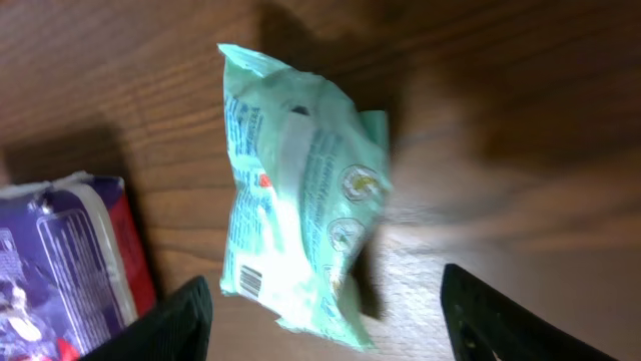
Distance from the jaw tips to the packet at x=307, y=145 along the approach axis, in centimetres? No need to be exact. 2 cm
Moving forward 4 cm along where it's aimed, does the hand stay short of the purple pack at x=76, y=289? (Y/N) Y
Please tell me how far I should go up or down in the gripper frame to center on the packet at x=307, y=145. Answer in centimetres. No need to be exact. up by 4 cm
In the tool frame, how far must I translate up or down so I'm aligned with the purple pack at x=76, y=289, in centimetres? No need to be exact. down by 5 cm
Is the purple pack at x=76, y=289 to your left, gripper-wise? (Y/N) Y
